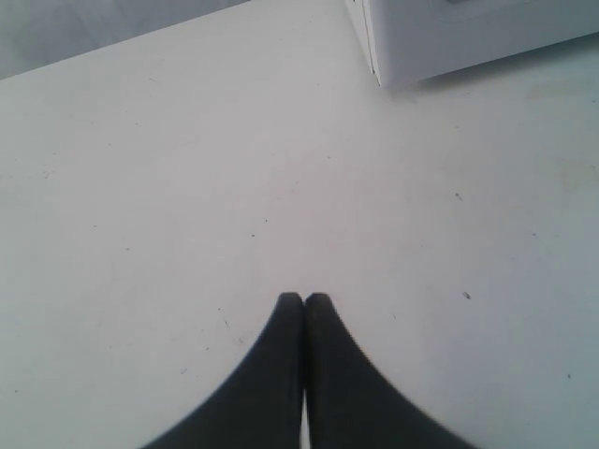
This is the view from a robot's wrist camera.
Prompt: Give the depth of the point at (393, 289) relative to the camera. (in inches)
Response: The point at (393, 289) is at a depth of 10.3 inches.

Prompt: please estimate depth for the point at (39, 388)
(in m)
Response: Looking through the camera, the point at (39, 388) is about 0.270 meters away.

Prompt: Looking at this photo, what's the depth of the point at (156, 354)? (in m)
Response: From the viewpoint of this photo, the point at (156, 354) is 0.268 meters away.

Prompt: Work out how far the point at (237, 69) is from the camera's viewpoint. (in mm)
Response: The point at (237, 69) lies at roughly 538 millimeters from the camera.

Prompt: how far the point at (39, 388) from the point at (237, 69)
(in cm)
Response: Straight-line distance, the point at (39, 388) to the point at (237, 69): 38.4 centimeters.

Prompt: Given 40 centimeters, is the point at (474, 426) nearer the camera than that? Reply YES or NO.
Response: YES

